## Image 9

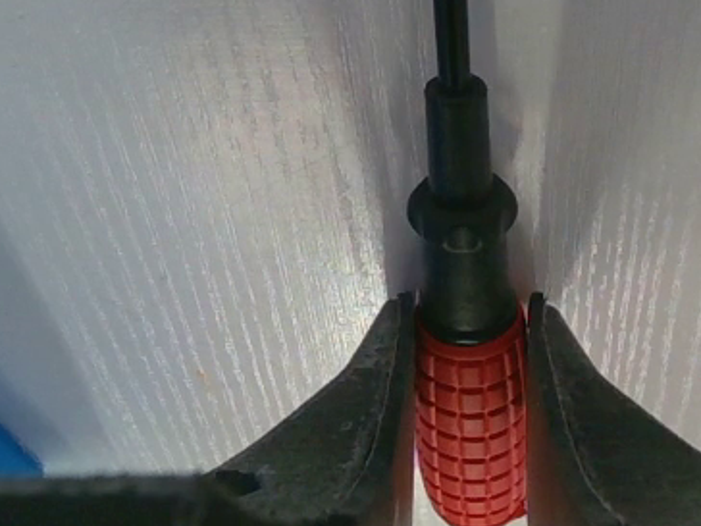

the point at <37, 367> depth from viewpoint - 17.7 cm
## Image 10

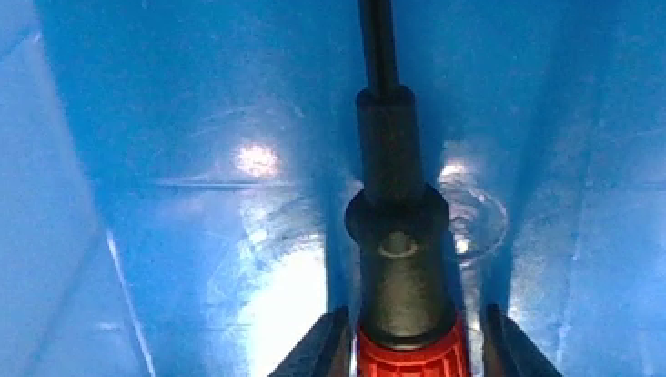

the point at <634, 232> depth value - 13.4 cm
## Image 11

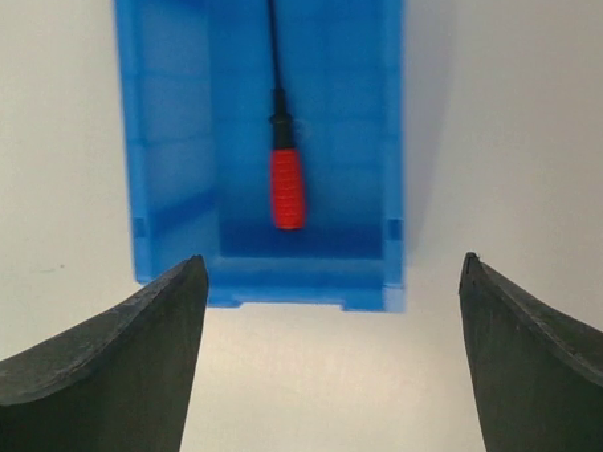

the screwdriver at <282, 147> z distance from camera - 39.9 cm
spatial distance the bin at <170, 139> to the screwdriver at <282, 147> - 8.2 cm
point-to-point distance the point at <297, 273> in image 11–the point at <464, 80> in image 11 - 17.5 cm
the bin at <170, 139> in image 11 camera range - 35.2 cm
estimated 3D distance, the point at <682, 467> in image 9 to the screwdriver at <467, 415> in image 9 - 6.8 cm
